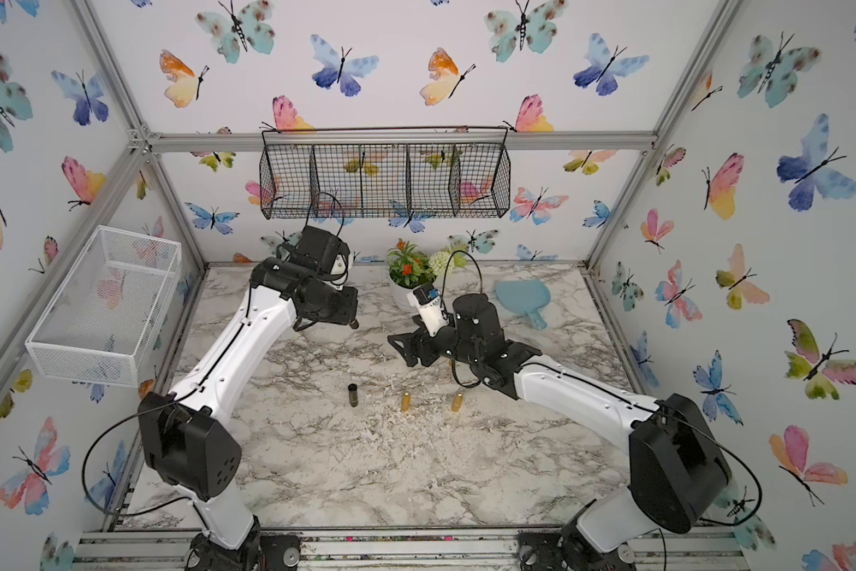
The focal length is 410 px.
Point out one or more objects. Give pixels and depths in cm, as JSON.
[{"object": "aluminium base rail", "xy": [102, 557], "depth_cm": 76.3}]
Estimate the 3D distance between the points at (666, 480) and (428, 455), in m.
0.50
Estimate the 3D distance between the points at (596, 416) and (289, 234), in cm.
93.2
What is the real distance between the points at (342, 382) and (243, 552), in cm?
41.1
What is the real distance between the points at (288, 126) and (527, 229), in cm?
70.0
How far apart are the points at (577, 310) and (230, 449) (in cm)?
98.6
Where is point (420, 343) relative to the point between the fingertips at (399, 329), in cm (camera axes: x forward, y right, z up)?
-10.3, 3.0, -1.9
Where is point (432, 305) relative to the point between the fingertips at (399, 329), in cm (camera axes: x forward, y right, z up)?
-11.0, 5.1, 5.0
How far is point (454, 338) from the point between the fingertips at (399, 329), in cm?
14.7
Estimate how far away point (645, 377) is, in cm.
104.0
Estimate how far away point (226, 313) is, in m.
1.12
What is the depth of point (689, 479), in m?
0.46
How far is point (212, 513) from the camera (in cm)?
54.8
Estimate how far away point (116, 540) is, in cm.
78.4
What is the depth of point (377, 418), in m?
0.93
